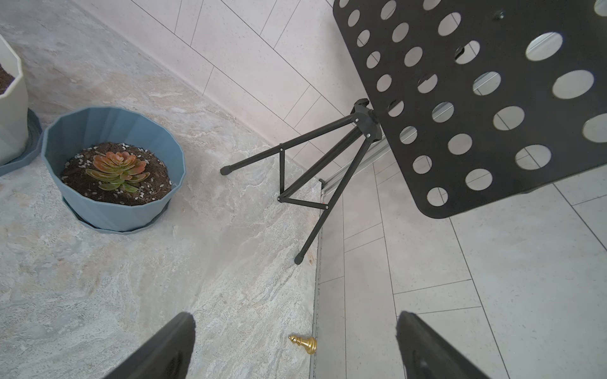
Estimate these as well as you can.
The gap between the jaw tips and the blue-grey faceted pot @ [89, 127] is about 358 mm.
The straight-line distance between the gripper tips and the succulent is 321 mm.
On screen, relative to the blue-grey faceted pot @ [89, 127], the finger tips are lower.
